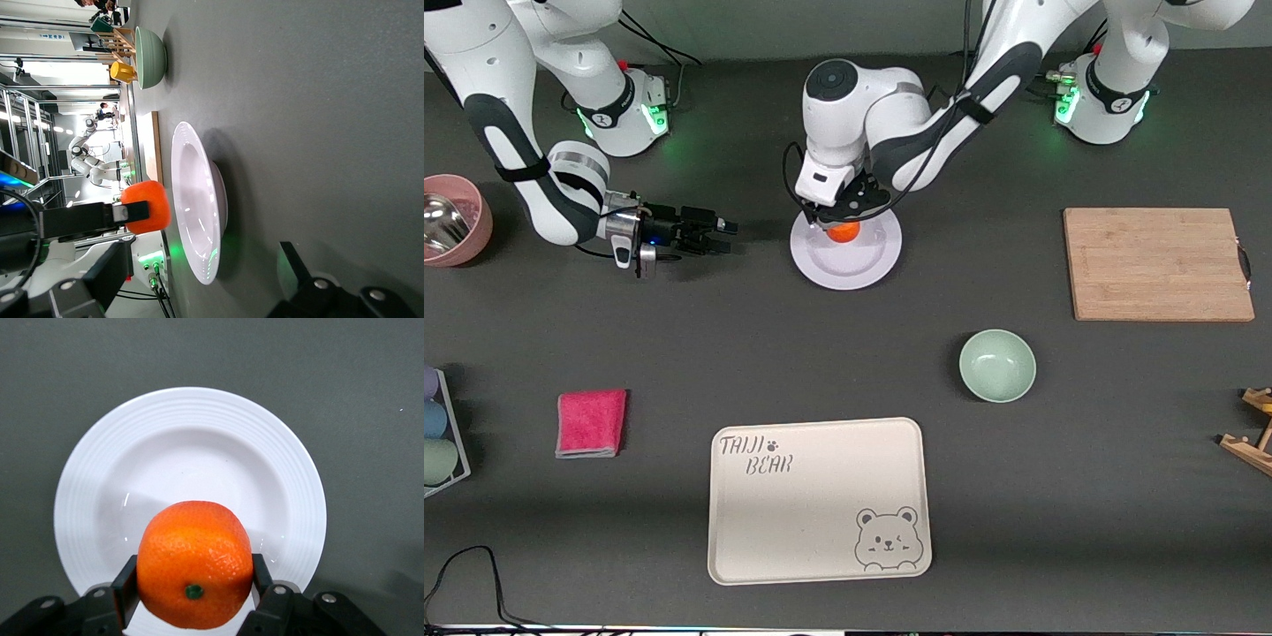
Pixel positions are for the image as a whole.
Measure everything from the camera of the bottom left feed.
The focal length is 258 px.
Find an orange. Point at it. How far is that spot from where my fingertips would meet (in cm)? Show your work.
Where the fingertips would meet: pixel (197, 577), depth ≈ 16.4 cm
Orange: pixel (196, 573), depth ≈ 11.8 cm
Ahead = object depth - fingertip depth = 11.8 - 16.4 = -4.6 cm
Right of the fingertips ≈ 0.2 cm
Down from the fingertips ≈ -1.9 cm
Distance = sqrt(ahead^2 + right^2 + down^2) = sqrt((-4.6)^2 + 0.2^2 + (-1.9)^2) = 5.0 cm
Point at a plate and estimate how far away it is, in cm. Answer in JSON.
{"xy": [106, 484], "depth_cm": 21.1}
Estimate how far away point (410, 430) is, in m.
0.240
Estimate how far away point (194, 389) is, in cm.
19.7
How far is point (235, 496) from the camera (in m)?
0.232
